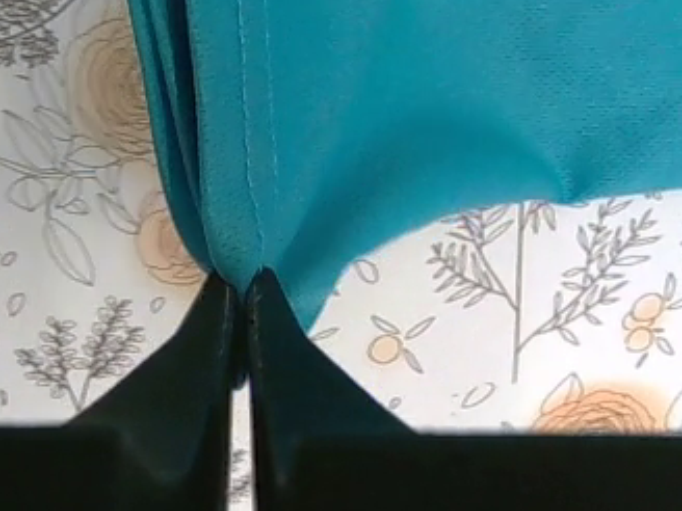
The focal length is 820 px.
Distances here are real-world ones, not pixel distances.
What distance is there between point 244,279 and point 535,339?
11.8 centimetres

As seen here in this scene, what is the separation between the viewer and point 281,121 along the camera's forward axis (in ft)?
0.616

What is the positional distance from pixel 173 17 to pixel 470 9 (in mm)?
73

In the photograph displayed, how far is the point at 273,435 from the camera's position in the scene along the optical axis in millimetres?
78

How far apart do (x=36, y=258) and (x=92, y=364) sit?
35mm

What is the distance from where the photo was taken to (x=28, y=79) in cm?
18.4

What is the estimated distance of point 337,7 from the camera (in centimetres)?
18.4

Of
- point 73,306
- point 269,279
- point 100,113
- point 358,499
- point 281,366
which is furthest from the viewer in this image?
point 73,306

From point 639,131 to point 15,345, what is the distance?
17.2 centimetres

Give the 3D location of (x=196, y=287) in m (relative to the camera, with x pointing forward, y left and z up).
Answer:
(0.216, 0.039, -0.008)

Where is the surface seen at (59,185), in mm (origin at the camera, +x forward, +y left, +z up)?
(197, 70, 17)

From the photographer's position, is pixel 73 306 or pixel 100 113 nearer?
pixel 100 113

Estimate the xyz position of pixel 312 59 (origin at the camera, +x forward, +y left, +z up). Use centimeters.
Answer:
(18.6, 0.7, 4.5)

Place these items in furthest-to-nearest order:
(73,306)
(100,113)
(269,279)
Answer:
(73,306)
(100,113)
(269,279)

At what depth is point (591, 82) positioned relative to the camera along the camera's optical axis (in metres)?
0.208

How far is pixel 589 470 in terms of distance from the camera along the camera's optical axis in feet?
0.115

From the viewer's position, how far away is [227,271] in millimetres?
143

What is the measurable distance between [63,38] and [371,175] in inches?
3.19

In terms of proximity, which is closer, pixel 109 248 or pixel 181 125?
pixel 181 125

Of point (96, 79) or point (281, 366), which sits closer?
point (281, 366)

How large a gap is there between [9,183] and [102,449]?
17.5cm

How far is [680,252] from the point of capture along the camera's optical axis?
0.789ft

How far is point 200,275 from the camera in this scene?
21.5cm
